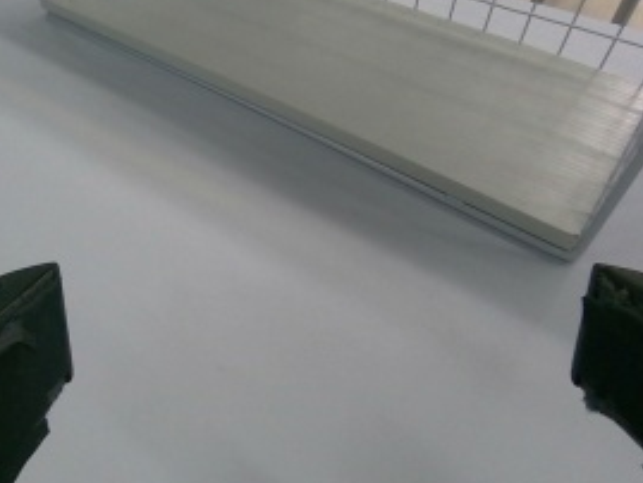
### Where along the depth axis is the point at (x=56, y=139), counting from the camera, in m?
0.281 metres.

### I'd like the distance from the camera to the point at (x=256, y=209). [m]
0.255 metres.

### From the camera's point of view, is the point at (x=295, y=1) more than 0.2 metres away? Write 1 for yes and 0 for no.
1

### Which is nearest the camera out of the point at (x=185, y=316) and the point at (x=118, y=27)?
The point at (x=185, y=316).

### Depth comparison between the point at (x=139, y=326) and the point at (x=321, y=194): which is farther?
The point at (x=321, y=194).

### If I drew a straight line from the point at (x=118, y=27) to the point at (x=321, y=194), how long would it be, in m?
0.197 metres.

